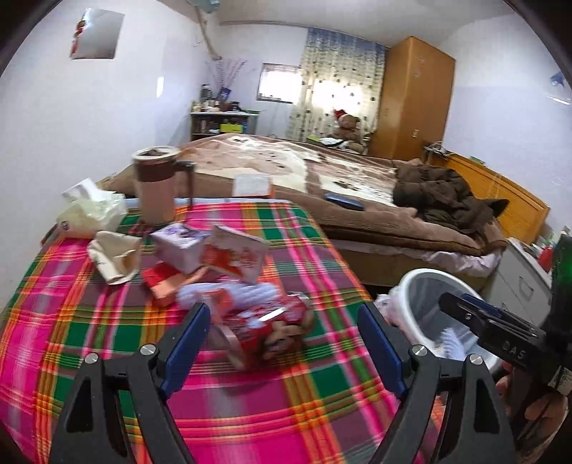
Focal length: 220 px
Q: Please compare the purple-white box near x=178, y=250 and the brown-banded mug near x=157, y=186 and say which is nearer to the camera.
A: purple-white box
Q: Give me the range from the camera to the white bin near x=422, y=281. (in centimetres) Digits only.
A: 36.7
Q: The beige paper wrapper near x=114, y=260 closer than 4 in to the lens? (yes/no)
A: No.
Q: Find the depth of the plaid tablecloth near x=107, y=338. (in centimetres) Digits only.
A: 16.7
